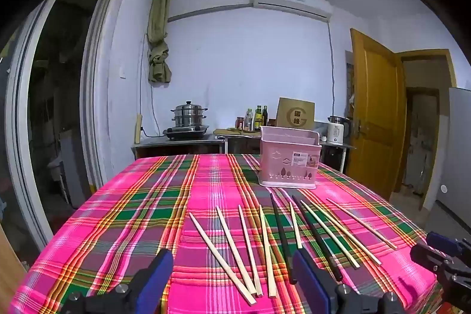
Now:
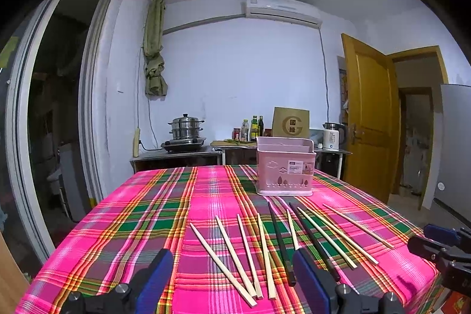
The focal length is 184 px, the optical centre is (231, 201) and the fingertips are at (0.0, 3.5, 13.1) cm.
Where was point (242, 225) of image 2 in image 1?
[243, 216]
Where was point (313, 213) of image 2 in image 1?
[316, 207]
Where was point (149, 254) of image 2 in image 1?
[146, 245]
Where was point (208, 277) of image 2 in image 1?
[206, 271]
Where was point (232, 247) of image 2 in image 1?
[232, 240]
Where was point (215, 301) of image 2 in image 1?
[213, 297]
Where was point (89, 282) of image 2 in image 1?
[84, 273]
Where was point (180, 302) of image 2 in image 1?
[176, 297]
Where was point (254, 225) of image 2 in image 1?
[256, 217]
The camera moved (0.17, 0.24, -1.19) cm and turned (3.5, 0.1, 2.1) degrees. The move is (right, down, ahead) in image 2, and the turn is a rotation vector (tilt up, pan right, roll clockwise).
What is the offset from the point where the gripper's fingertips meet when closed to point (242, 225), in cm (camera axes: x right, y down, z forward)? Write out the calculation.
Match in image 1: (243, 216)
Lens distortion: small
With the camera's turn undone = (243, 216) rotated by (-3.5, -0.1, -2.1) degrees = (244, 227)
Parallax in x = 244 - 242 = 2 px, too small to triangulate
Depth: about 31.6 cm
Right of the camera = (x - centre x) * depth / focal length = (242 - 231) * 31.6 / 184 = 1.9 cm
Down from the camera = (y - centre y) * depth / focal length = (225 - 201) * 31.6 / 184 = 4.1 cm
From the fingertips = (right, down, depth) - fingertips = (1.9, 4.1, 31.6) - (0.0, 3.5, 13.1) = (1.9, 0.6, 18.5) cm
Is that point where the fingertips would close? no
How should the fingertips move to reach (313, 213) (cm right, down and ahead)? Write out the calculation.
Match in image 1: (316, 207)
Lens distortion: small
With the camera's turn undone = (316, 207) rotated by (-3.5, -0.1, -2.1) degrees = (316, 215)
Parallax in x = 316 - 313 = 3 px, too small to triangulate
Depth: about 34.4 cm
Right of the camera: about 16.3 cm
Down from the camera: about 2.5 cm
From the fingertips = (right, down, depth) - fingertips = (16.3, 2.5, 34.4) - (0.0, 3.5, 13.1) = (16.3, -1.0, 21.3) cm
Is that point where the fingertips would close? no
